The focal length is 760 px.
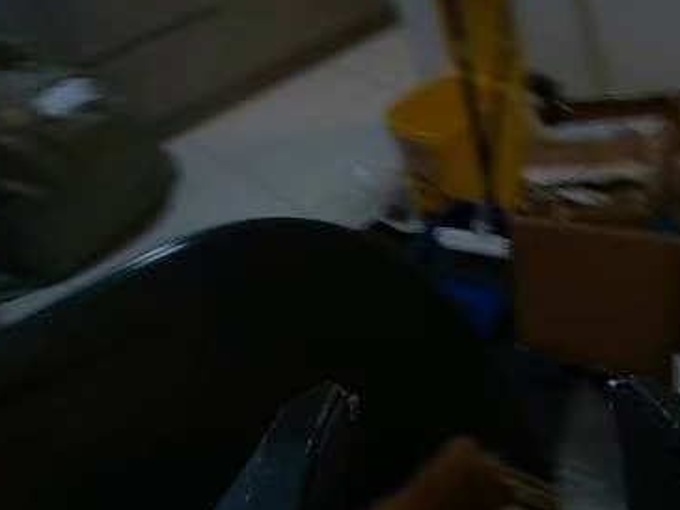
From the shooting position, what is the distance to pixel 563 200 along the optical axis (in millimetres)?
1076

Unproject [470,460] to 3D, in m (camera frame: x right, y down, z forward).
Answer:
(0.081, 0.128, 0.463)

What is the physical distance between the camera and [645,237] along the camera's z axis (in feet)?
3.247

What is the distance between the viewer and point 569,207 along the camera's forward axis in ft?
3.510

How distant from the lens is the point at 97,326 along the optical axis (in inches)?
16.34

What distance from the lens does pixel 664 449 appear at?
0.084 meters

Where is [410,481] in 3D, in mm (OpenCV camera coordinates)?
(43, 138, 458)

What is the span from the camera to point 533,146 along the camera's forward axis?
1.119 metres

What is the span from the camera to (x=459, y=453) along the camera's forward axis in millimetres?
464

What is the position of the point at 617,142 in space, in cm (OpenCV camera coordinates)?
(38.5, -15.7, 103.7)

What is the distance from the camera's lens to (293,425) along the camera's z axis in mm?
96

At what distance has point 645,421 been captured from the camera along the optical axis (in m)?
0.090
